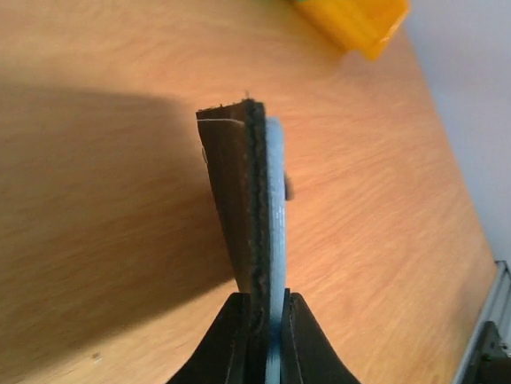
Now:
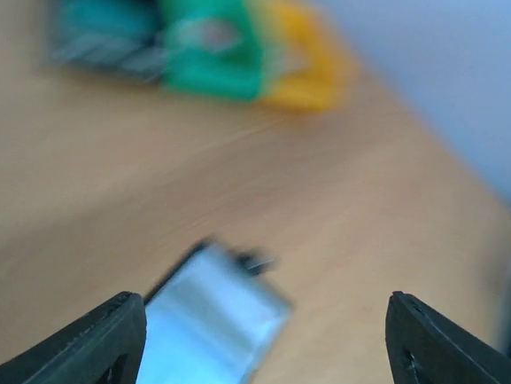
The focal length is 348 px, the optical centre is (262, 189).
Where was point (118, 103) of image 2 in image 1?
out of view
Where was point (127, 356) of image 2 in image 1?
on the gripper
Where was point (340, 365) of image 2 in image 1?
out of view
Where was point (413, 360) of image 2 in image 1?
on the gripper
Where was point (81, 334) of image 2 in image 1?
on the gripper
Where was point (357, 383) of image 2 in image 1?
out of view
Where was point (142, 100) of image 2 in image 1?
out of view
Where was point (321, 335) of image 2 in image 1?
hidden
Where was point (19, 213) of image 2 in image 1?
out of view
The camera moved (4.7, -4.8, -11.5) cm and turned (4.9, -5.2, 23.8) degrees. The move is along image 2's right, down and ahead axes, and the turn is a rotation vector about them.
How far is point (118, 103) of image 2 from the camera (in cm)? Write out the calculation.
In image 1: out of view, so can't triangulate
Depth by eye ≈ 40.2 cm
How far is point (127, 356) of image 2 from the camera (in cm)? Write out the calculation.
In image 1: it moves with the camera, so can't triangulate
Depth by eye ≈ 8.9 cm
